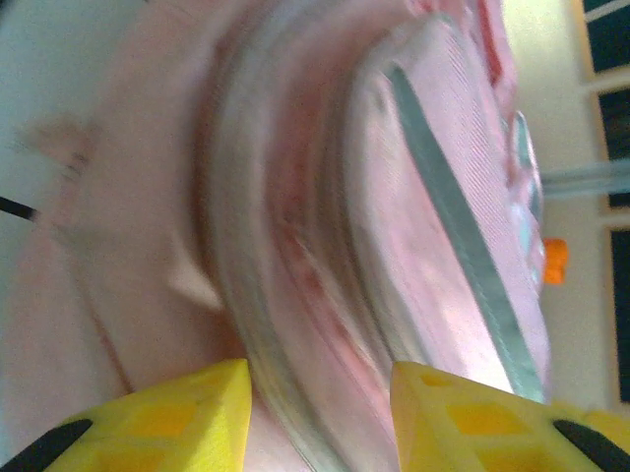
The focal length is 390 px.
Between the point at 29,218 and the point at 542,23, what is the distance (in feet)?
1.953

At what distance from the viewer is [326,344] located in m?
0.100

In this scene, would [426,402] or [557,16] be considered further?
[557,16]

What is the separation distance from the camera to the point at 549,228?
2.595ft

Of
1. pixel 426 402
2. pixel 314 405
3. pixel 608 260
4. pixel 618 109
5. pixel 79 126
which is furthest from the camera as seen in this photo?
pixel 608 260

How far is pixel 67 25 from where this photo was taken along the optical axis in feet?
0.446

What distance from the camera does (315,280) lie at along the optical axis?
0.102 meters

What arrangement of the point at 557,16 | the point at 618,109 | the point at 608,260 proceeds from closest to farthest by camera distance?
the point at 557,16, the point at 618,109, the point at 608,260

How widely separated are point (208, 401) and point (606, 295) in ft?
2.745

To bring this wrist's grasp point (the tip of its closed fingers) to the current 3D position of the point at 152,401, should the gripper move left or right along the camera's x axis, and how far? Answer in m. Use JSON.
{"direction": "left", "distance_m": 0.031}

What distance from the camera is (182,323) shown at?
102 mm

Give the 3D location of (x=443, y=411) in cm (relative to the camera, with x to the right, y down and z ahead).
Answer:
(2.3, 3.0, 6.7)

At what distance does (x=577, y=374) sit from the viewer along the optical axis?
67.6cm

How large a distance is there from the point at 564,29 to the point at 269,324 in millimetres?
595

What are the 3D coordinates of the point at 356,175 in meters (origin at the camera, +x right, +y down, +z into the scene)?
(0.011, -0.016, 0.098)

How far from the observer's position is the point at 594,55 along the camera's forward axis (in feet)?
1.728

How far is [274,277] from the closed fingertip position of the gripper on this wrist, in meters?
0.027

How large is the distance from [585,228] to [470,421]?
850mm

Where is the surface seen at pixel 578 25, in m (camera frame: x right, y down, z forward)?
(0.336, -0.270, 0.489)

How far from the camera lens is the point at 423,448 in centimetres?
7.0

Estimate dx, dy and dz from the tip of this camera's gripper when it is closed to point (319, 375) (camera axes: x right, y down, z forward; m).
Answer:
(0.000, 0.001, 0.005)

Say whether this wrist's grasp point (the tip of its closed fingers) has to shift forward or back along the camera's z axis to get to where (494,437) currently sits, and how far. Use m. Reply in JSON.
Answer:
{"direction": "back", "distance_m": 0.034}

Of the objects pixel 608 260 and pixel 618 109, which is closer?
pixel 618 109

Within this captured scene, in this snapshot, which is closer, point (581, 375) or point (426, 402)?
point (426, 402)

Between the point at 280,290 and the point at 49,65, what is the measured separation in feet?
0.373

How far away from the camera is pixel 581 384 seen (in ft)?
2.189

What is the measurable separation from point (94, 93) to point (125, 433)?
12.7 centimetres
